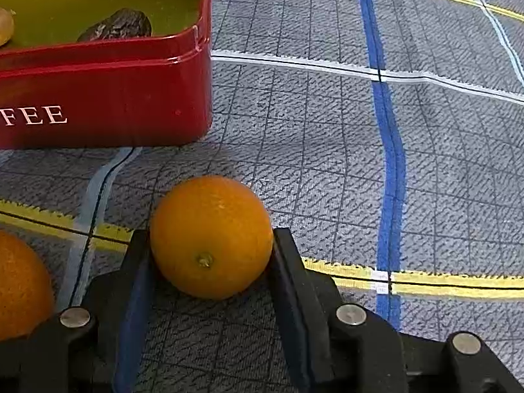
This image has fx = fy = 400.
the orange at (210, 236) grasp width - 1.3 inches
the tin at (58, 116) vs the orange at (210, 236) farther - The tin
